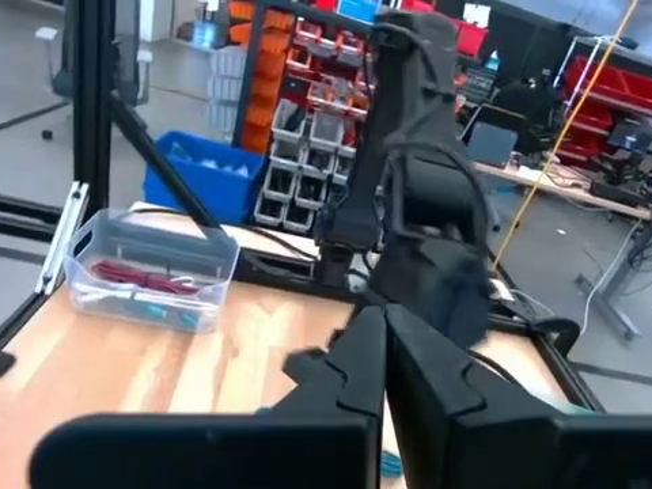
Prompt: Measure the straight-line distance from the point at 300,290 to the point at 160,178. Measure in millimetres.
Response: 261 mm

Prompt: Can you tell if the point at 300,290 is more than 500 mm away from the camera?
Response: Yes

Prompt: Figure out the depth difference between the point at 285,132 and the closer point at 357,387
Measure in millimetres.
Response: 2142 mm

